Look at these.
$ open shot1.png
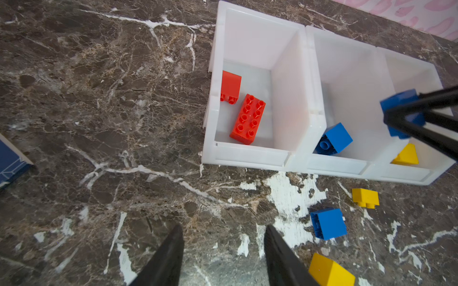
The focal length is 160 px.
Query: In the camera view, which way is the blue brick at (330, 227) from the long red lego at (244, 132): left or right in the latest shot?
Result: right
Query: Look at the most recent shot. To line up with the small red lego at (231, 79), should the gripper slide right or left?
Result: right
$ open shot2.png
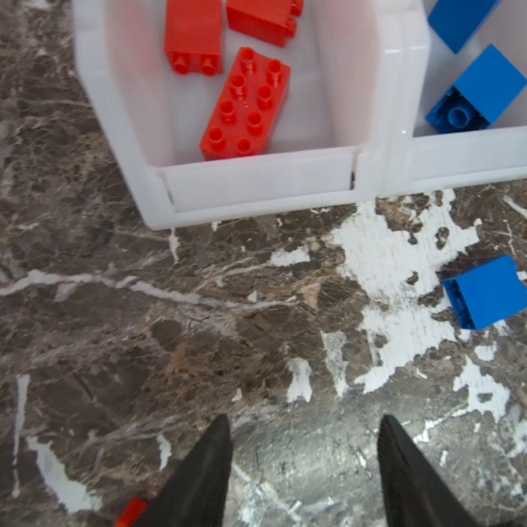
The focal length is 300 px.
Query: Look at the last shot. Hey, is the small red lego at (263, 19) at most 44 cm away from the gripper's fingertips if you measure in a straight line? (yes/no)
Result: Yes
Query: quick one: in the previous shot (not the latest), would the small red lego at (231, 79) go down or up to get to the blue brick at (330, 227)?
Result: down
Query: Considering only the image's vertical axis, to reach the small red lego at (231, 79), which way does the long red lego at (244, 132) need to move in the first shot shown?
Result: up
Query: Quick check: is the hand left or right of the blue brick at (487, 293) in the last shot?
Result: left
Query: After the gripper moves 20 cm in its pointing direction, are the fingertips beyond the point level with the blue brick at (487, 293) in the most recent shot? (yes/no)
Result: Yes
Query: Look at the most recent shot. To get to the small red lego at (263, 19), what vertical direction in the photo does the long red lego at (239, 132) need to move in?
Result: up
